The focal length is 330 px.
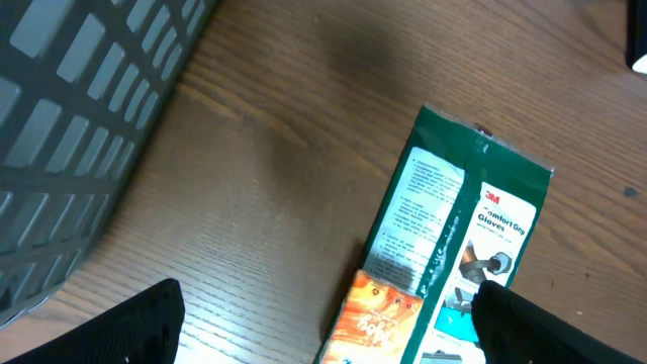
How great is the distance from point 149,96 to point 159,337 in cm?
16.5

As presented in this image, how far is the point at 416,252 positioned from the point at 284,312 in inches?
4.65

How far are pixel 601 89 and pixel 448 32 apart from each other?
17.1cm

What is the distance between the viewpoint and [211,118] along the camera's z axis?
0.27 metres

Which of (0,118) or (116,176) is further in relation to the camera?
(116,176)

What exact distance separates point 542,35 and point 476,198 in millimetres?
187

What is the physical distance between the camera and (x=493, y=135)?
305 mm

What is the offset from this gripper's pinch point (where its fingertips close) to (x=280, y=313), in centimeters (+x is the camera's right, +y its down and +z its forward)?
(-3.5, 7.2, 16.8)

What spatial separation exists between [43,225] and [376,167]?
0.22 m

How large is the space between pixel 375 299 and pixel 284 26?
23.8 centimetres

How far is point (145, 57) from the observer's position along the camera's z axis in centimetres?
17.5

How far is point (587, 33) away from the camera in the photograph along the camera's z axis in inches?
13.14

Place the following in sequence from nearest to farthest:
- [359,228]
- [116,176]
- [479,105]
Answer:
[116,176]
[359,228]
[479,105]

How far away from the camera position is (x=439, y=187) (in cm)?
28.2

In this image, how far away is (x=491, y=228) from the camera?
0.929 ft

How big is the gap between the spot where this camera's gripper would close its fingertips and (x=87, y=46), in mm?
132

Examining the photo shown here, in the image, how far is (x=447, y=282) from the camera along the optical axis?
10.74 inches

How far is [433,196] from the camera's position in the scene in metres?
0.28

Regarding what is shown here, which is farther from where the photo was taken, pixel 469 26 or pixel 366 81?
pixel 469 26

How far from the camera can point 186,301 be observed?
25.4 centimetres

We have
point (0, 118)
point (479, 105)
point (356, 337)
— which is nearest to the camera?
point (0, 118)

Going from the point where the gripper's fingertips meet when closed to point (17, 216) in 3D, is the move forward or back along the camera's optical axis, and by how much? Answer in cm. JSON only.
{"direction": "forward", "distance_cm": 3.7}

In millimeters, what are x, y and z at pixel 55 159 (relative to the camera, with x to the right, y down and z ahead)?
(-116, -10, 139)

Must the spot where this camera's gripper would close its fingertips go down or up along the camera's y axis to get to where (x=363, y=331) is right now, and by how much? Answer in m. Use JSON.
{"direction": "down", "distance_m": 0.071}

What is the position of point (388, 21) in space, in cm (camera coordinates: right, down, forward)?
(5.9, -14.9, 30.2)

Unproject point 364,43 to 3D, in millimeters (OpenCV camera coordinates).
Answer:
(35, -126, 296)

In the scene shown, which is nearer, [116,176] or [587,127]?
[116,176]
